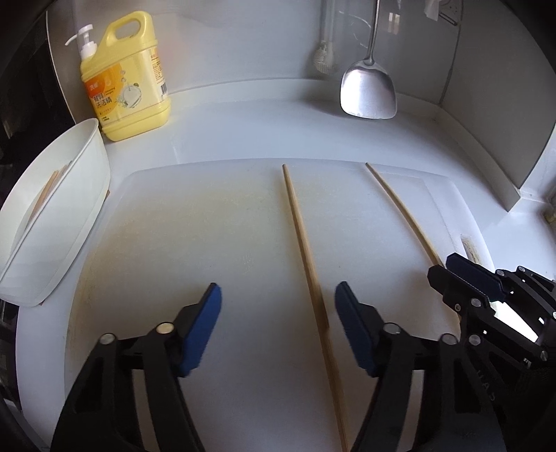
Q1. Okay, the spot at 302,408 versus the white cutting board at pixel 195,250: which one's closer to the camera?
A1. Closer: the spot at 302,408

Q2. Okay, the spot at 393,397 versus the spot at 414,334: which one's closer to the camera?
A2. Closer: the spot at 393,397

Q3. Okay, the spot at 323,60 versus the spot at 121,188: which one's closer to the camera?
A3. Closer: the spot at 121,188

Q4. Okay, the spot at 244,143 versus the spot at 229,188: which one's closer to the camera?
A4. Closer: the spot at 229,188

